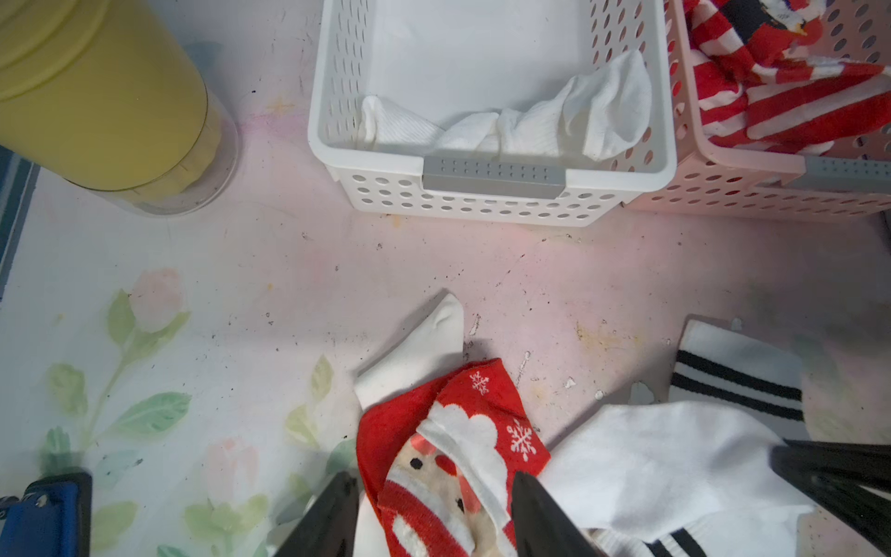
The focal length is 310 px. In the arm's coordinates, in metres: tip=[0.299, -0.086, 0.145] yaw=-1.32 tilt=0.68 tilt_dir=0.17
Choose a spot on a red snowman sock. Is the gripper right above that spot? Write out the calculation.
Red snowman sock: pixel (462, 448)
Where the gripper would land: (424, 419)
Error right in the picture ~ 0.024 m
Error up in the picture ~ -0.014 m
Picture right, in the arm's axes = (cos(yaw), sin(yaw)) = (cos(-1.32), sin(-1.32)) = (0.248, -0.969)
Picture up, in the arm's axes = (-sin(yaw), cos(yaw)) = (0.969, 0.248)
Move = error right * picture right + error up * picture up = 0.024 * (0.248, -0.969) + (-0.014) * (0.969, 0.248) = (-0.008, -0.027) m
Goal = tip + move = (0.299, -0.086) + (-0.008, -0.027) = (0.291, -0.113) m
Distance to move = sqrt((-0.008)**2 + (-0.027)**2) = 0.028 m
Lined up (within 0.02 m)? 0.028 >= 0.02, so no
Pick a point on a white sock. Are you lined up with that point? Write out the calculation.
White sock: pixel (578, 115)
Where the gripper would land: (424, 419)
Error right in the picture ~ 0.109 m
Error up in the picture ~ 0.195 m
Picture right, in the arm's axes = (cos(yaw), sin(yaw)) = (cos(-1.32), sin(-1.32)) = (0.248, -0.969)
Picture up, in the arm's axes = (-sin(yaw), cos(yaw)) = (0.969, 0.248)
Move = error right * picture right + error up * picture up = 0.109 * (0.248, -0.969) + 0.195 * (0.969, 0.248) = (0.216, -0.057) m
Goal = tip + move = (0.299, -0.086) + (0.216, -0.057) = (0.515, -0.143) m
Distance to move = sqrt(0.216**2 + (-0.057)**2) = 0.223 m
Lined up (within 0.02 m)? 0.223 >= 0.02, so no
